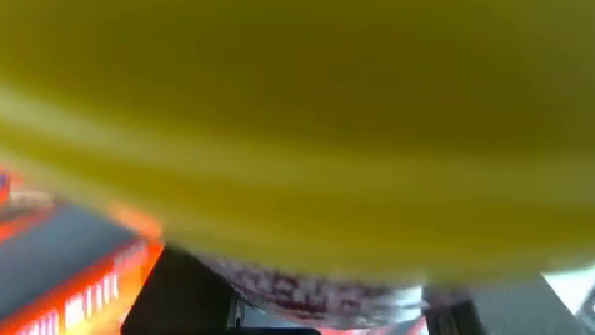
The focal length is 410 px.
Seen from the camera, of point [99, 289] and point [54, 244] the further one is point [54, 244].
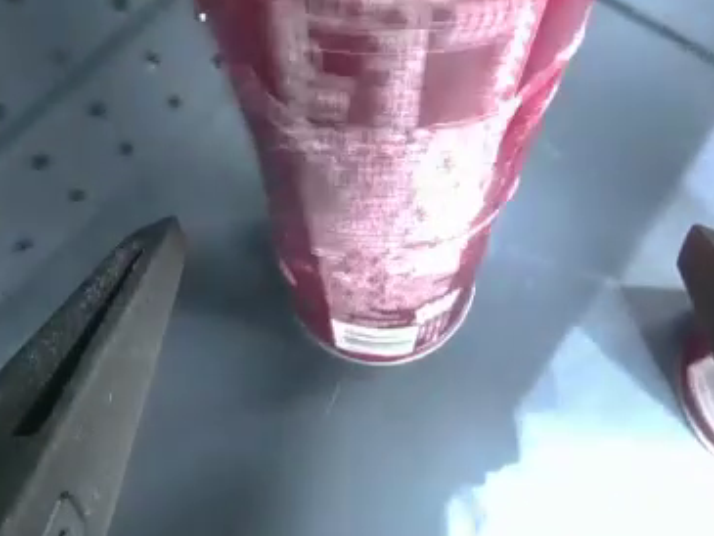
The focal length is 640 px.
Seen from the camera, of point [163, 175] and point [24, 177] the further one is point [163, 175].
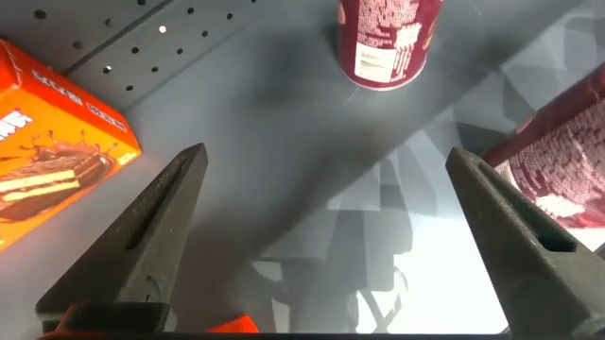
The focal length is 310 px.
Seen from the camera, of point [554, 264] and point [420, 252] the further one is point [420, 252].
